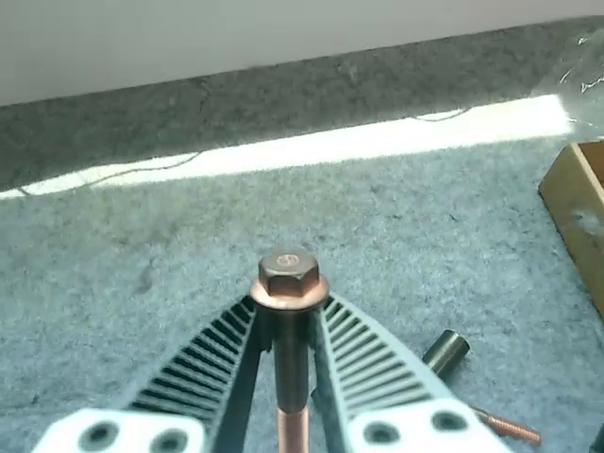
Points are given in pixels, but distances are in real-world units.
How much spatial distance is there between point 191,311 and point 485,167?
0.26 m

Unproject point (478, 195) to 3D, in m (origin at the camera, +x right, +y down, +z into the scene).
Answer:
(0.137, -0.024, 0.332)

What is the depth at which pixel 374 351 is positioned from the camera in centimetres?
9.6

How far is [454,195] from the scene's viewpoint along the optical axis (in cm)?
33.3

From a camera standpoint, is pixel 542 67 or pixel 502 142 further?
pixel 542 67

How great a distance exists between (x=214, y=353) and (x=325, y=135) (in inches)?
11.86

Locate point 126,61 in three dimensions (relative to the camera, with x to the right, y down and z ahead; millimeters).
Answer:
(-168, -158, 409)

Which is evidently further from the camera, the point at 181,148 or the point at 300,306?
the point at 181,148

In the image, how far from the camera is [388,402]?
0.271 feet

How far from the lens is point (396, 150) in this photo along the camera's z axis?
14.25 inches

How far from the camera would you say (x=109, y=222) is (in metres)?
0.34

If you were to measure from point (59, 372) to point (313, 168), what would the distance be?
23.4 centimetres

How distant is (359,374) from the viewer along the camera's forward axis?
0.297 feet

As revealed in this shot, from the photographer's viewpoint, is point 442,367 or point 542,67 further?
point 542,67

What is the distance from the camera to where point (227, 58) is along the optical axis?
0.42 m

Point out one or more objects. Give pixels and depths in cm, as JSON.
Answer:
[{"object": "copper-coloured hex-head metal bolt", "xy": [290, 352], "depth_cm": 11.9}]

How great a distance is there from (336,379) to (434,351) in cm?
18.6

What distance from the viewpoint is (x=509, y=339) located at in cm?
27.0
